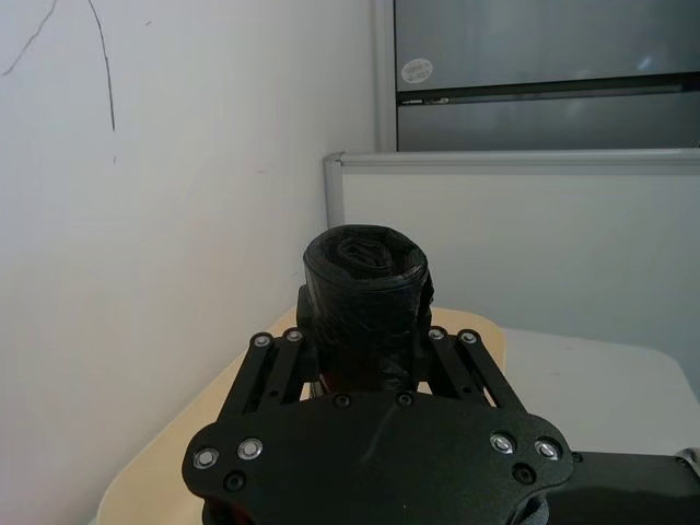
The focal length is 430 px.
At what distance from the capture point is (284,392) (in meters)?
0.135

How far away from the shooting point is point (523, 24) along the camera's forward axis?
82.4 cm

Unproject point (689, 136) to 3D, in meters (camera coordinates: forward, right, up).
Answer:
(0.814, 0.650, 0.244)

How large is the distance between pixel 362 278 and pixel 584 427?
42.4 centimetres

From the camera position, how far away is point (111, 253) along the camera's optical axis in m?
0.371

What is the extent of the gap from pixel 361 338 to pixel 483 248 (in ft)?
1.979

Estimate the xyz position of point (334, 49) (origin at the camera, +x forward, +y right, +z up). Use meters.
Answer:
(0.713, -0.025, 0.357)

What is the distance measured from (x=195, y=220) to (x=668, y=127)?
2.898ft

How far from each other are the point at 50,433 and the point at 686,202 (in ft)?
2.542

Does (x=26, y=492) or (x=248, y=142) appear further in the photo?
(x=248, y=142)

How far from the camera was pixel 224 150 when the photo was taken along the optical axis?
48.8 centimetres

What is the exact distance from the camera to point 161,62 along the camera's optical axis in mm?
388

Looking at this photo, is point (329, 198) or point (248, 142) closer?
point (248, 142)

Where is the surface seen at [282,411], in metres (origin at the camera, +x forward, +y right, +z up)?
(0.111, -0.017, -0.038)

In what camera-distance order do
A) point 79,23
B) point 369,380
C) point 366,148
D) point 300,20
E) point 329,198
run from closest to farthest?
point 369,380, point 79,23, point 300,20, point 329,198, point 366,148

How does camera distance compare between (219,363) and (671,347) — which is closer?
(219,363)

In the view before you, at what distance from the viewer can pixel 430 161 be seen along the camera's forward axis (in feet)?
2.216

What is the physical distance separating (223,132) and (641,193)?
56.8cm

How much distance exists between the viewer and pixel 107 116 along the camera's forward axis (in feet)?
1.132

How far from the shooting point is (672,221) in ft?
1.975

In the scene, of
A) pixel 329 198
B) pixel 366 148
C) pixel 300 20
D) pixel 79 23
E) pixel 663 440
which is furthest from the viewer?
pixel 366 148

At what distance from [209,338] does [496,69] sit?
30.03 inches

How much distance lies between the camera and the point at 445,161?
66.9 centimetres
